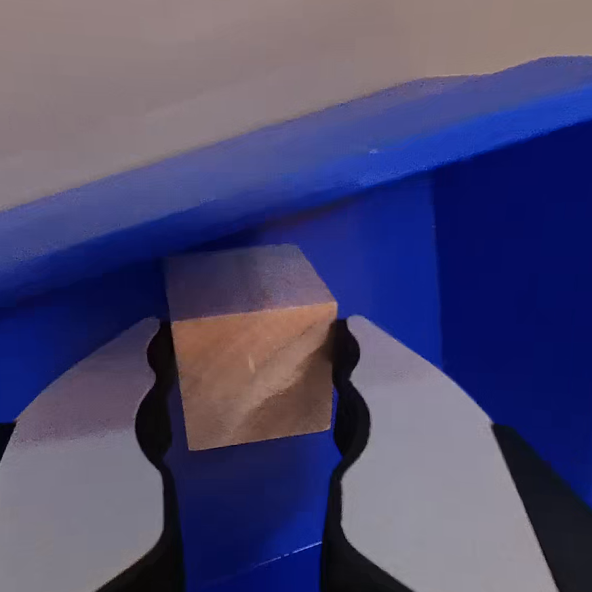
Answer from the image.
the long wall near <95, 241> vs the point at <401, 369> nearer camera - the long wall near <95, 241>
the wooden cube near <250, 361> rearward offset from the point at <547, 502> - 49 millimetres
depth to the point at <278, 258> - 152 millimetres
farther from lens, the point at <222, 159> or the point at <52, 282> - the point at <222, 159>
